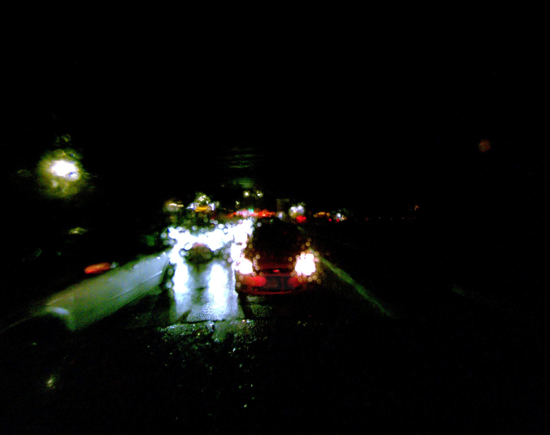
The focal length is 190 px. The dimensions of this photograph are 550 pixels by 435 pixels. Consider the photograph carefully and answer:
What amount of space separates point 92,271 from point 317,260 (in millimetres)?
6144

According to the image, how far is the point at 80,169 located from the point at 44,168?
3.56 m

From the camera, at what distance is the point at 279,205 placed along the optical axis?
41872 millimetres

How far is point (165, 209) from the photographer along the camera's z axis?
21316 millimetres

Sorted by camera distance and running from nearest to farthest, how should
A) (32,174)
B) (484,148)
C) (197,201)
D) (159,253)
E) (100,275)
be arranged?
(100,275) < (484,148) < (159,253) < (32,174) < (197,201)

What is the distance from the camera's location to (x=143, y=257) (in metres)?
3.72

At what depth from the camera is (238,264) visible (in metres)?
3.84

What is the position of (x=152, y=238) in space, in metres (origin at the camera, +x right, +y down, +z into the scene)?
(-2.70, 0.41, 4.21)

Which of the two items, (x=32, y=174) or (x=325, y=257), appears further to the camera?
(x=32, y=174)

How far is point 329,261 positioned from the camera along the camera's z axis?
21.3ft

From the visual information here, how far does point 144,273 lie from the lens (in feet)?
11.6

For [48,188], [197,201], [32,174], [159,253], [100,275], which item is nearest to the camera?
[100,275]

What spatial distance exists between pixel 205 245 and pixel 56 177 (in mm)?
9974

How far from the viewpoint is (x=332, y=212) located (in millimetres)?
60675

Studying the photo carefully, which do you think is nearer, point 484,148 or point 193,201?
point 484,148

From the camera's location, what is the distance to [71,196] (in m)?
11.4

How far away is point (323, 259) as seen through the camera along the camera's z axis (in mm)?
6891

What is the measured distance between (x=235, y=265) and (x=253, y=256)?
15.8 inches

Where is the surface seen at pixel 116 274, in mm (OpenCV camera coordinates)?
(-2392, 825, 2893)

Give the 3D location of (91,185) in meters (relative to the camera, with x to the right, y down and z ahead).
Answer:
(-12.11, -2.23, 12.69)

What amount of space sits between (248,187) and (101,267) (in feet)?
63.1

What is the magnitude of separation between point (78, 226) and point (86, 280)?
1350cm

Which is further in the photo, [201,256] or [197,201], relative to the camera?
[197,201]
